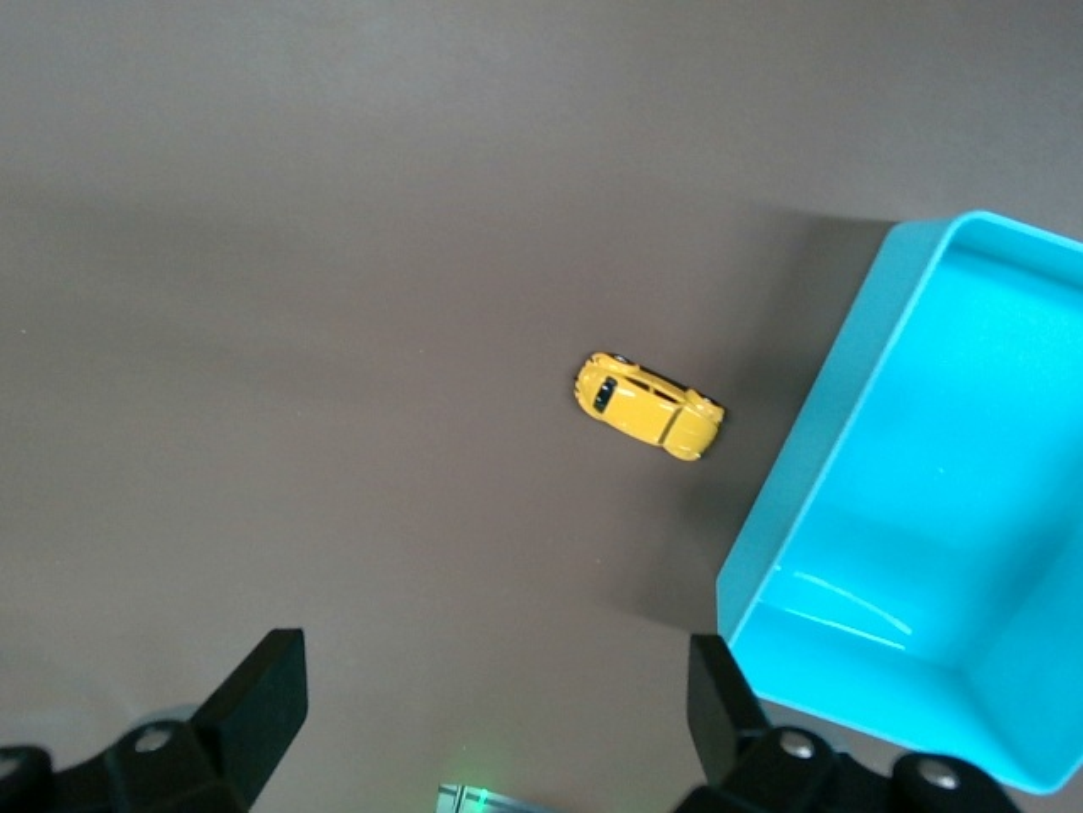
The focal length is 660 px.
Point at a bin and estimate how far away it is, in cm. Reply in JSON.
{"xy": [897, 558], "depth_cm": 49.3}
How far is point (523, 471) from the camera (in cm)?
51.1
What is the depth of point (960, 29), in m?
0.382
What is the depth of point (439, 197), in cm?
45.0
